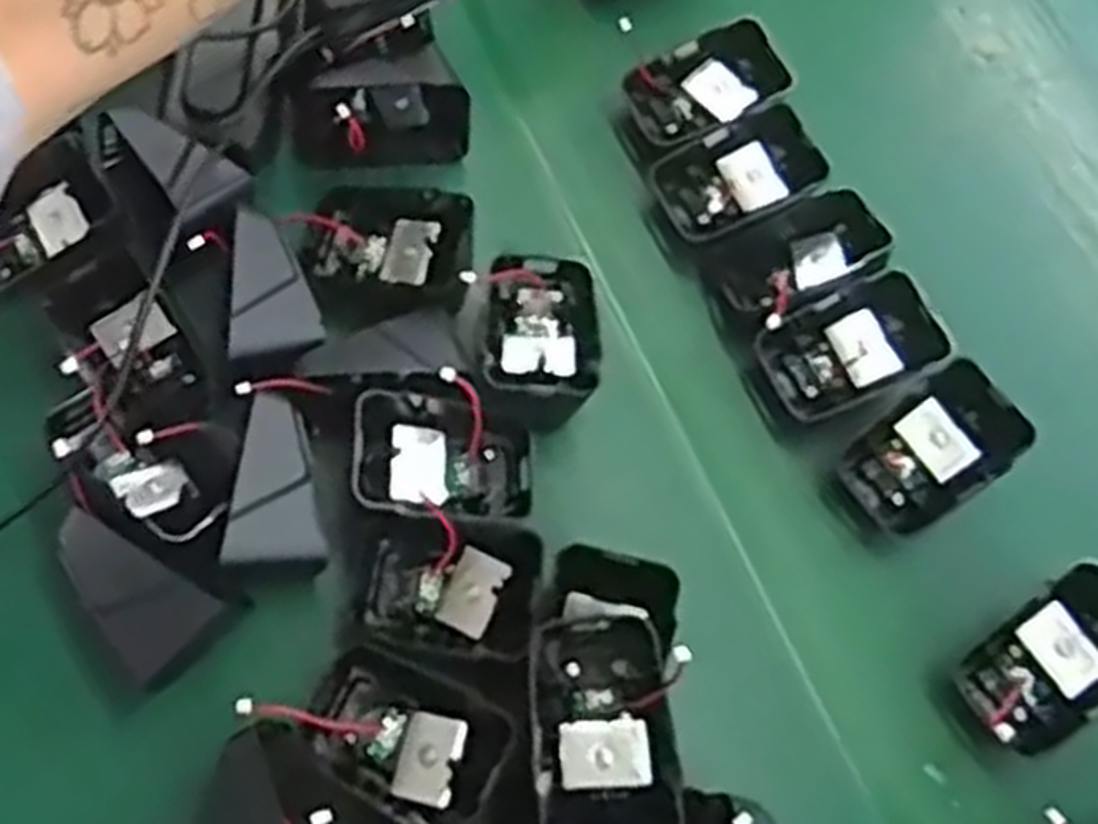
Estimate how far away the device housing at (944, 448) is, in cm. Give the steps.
Edge pixels: (854, 523), (1005, 396)
Actual size ≈ 7.7 cm
Size in the image = √((1005 − 854)² + (523 − 396)²) = 197 px
Focal length ≈ 1210 px
Depth = focal length × actual size ÷ size in the image = 1210 × 7.7 ÷ 197 = 47.3 cm
